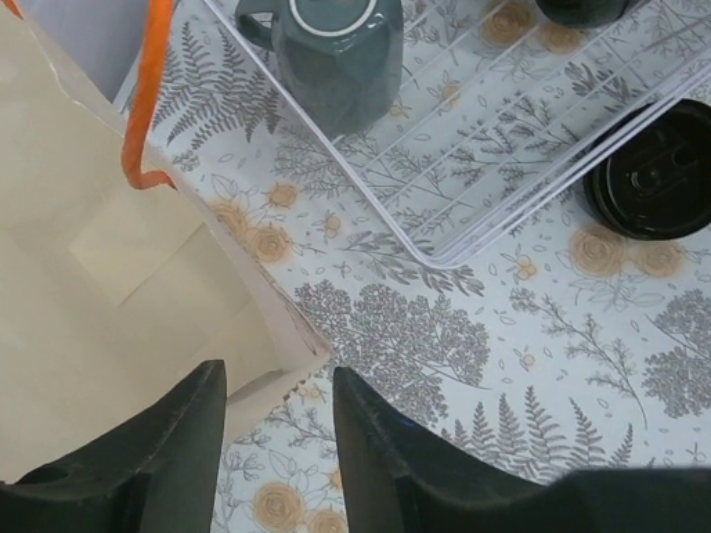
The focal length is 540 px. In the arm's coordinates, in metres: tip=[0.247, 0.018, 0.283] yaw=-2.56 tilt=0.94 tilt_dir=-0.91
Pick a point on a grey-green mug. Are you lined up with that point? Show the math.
Grey-green mug: pixel (335, 46)
Spot straight below the gripper: (318, 358)
Gap right in the image ~ 0.014 m
Gap up in the image ~ 0.169 m
Image right, in the arm's axes = (cos(yaw), sin(yaw)) = (cos(-2.56), sin(-2.56)) = (-0.836, -0.549)
Image up, in the arm's axes = (-sin(yaw), cos(yaw)) = (0.549, -0.836)
Move = gap right * image right + gap up * image up = 0.014 * (-0.836, -0.549) + 0.169 * (0.549, -0.836) = (0.081, -0.149) m
New position = tip + move = (0.247, 0.018) + (0.081, -0.149) = (0.328, -0.131) m
Distance to move = sqrt(0.081**2 + (-0.149)**2) = 0.170 m
Lined up (within 0.02 m)? 0.170 >= 0.02, so no
